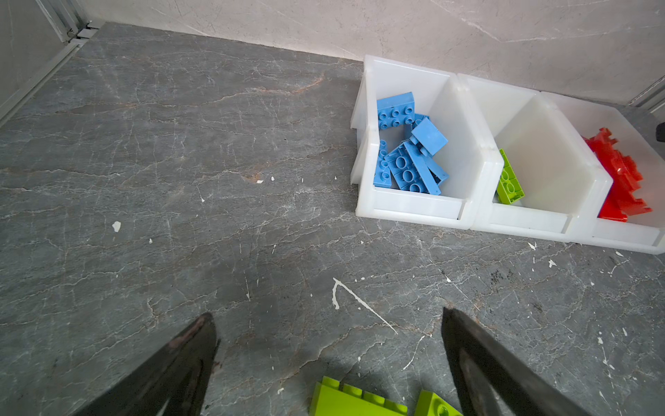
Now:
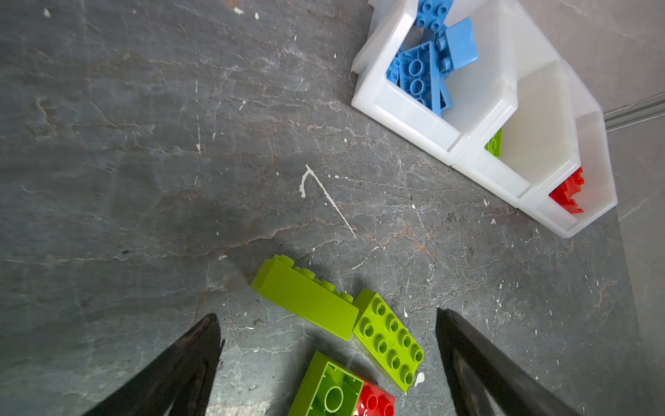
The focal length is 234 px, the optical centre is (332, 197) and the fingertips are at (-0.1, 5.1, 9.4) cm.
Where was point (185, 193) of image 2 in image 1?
[243, 339]
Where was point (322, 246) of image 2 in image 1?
[367, 352]
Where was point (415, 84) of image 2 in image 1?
[407, 173]
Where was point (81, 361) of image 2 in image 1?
out of view
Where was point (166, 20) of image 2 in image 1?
[216, 211]
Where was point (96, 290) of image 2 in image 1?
out of view
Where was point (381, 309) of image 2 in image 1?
[443, 413]
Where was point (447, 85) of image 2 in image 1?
[436, 161]
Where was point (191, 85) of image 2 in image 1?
[237, 249]
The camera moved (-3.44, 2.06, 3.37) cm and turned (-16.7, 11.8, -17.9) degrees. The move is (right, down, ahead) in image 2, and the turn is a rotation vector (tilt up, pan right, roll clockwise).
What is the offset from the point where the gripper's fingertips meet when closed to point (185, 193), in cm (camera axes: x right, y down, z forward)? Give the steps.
Same point in image 1: (243, 339)
Lens distortion: small, but non-square pixels can throw off triangulation
Depth by eye: about 14.5 cm
Right of the camera = (x - centre x) * depth / focal length = (185 - 332) * 14.5 / 234 = -9.1 cm
Down from the camera = (y - centre y) * depth / focal length = (193 - 197) * 14.5 / 234 = -0.2 cm
From the fingertips = (right, down, depth) - fingertips = (-9.1, -0.2, 14.5) - (-0.1, 5.1, 9.4) = (-9.0, -5.3, 5.1) cm
Between the fingers? no
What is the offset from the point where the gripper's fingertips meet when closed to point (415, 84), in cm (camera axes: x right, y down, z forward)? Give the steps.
Same point in image 1: (407, 173)
Lens distortion: small
With the camera's turn undone = (407, 173) rotated by (16.7, -11.8, 17.9) degrees = (374, 122)
Parallax in x = 374 - 415 = -41 px
Pixels from centre = 374 - 332 = 42 px
Depth = (focal length * move right - pixels from centre * move ahead) / parallax = (234 * (-3.44) - 42 * 3.37) / (-41) = (-804.96 - 141.54) / (-41) = -946.5 / (-41) = 23.1 cm
Right of the camera: about 8.2 cm
Down from the camera: about -10.4 cm
From the fingertips = (right, down, depth) - fingertips = (8.2, -10.4, 23.1) - (-0.1, 5.1, 9.4) = (8.3, -15.5, 13.7) cm
Between the fingers? no
